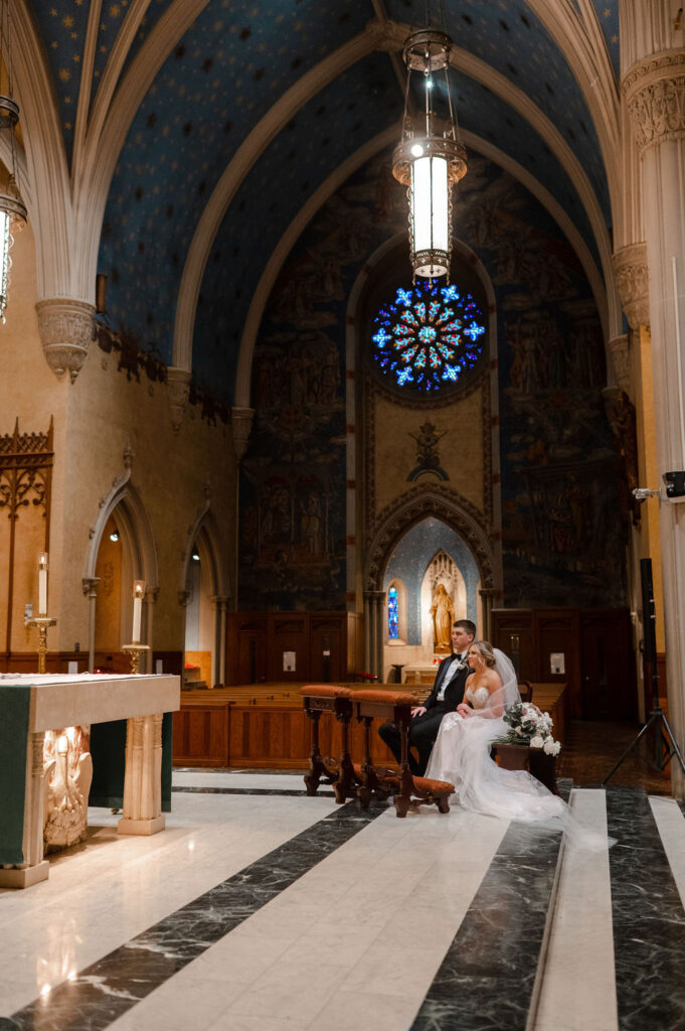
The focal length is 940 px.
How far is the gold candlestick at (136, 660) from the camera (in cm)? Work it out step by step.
Endpoints: (135, 643), (135, 674)
Actual size ≈ 22.7 cm
Apparent size = 674 - 643 = 31 px
Depth = focal length · actual size / apparent size = 940 · 22.7 / 31 = 688.3 cm
